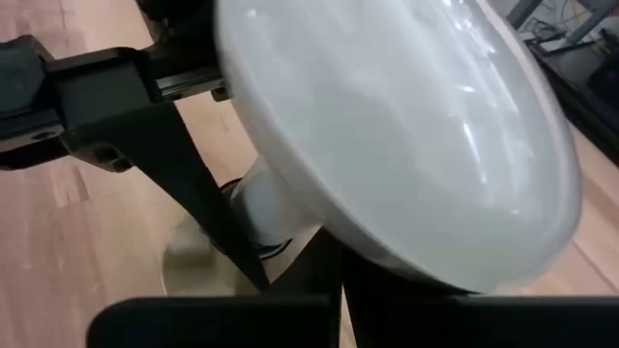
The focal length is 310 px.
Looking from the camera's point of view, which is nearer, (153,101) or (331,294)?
(331,294)

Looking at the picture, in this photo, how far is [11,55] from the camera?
80mm

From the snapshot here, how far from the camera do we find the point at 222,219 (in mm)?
111

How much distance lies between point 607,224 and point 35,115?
417 millimetres

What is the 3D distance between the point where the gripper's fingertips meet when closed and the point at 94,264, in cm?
15.9

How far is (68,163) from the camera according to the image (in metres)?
0.209

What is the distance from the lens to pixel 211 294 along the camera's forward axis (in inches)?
7.15

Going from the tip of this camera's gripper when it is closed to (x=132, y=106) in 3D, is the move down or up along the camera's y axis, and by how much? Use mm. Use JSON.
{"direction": "up", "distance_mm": 39}

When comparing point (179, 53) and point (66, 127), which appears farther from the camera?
point (179, 53)

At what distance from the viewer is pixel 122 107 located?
0.090 metres

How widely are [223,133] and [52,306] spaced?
0.494 feet

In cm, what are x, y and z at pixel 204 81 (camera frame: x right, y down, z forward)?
(-3.8, -3.4, 11.2)

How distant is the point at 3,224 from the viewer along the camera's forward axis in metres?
0.182

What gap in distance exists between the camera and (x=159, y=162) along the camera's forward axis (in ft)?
0.315

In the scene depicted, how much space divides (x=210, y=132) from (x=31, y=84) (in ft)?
0.551

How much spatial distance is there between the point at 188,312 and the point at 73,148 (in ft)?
0.254

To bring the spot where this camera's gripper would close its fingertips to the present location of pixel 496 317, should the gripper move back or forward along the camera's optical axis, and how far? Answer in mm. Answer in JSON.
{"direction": "back", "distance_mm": 75}

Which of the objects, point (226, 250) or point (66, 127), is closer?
point (66, 127)

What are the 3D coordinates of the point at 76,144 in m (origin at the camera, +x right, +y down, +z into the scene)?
(-0.064, -0.009, 0.086)

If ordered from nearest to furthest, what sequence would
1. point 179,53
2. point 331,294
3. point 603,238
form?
1. point 331,294
2. point 179,53
3. point 603,238

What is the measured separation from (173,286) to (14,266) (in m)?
0.086

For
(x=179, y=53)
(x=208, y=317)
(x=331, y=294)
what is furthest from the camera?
(x=179, y=53)

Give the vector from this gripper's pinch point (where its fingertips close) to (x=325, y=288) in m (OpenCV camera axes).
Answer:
(-0.008, 0.003, -0.049)

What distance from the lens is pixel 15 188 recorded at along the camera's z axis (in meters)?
0.194

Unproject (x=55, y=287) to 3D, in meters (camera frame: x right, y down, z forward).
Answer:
(-0.141, 0.062, 0.171)

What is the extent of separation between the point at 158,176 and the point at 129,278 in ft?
0.391

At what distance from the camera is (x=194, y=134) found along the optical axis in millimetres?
244
